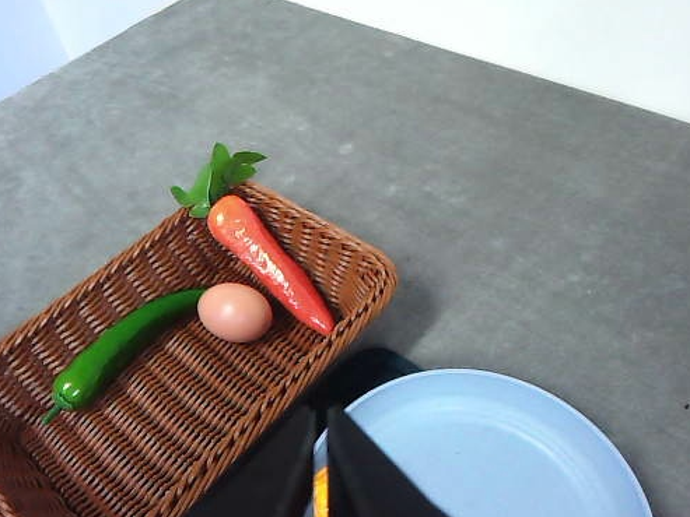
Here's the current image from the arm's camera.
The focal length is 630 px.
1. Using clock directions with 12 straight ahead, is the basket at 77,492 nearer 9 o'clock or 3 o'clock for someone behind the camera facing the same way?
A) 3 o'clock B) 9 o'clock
B) 9 o'clock
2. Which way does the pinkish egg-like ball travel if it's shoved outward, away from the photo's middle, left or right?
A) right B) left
B) left
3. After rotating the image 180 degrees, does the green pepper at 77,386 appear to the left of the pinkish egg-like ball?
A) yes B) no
B) no
